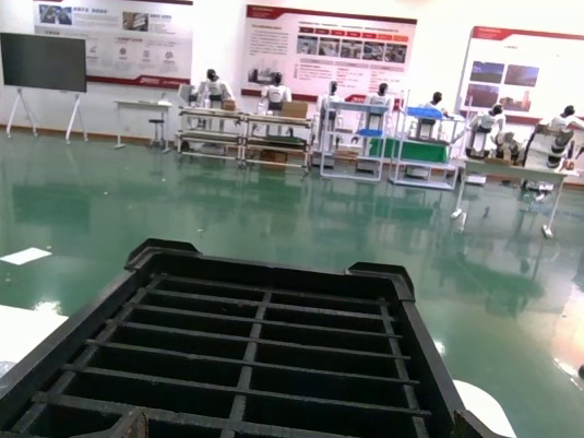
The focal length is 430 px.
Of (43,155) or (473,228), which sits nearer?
(473,228)

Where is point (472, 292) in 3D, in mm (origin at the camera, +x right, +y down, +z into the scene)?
(1281, 523, 3072)

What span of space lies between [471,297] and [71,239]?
286.7cm

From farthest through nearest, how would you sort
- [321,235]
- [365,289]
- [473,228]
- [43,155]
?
1. [43,155]
2. [473,228]
3. [321,235]
4. [365,289]

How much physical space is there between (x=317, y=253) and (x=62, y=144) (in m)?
4.88

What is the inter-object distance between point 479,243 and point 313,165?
290.8 cm

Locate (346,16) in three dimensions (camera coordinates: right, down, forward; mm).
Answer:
(778, -2896, 6266)

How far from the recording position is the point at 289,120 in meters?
6.01

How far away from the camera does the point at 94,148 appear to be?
644.2 cm

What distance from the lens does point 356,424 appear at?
0.34 m

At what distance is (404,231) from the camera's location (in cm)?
428.1

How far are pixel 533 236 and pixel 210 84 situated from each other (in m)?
4.67

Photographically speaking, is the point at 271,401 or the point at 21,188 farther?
the point at 21,188

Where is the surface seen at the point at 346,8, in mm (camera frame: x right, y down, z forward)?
(776, -3012, 6247)

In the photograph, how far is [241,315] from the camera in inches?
19.05

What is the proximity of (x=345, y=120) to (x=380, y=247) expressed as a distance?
2.96m

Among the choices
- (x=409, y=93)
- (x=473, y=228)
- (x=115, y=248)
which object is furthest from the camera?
(x=409, y=93)

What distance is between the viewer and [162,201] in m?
4.23

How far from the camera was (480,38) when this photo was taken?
20.245 ft

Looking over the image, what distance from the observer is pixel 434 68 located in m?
6.30

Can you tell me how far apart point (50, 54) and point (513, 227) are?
6.65 meters

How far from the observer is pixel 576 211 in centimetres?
602.5
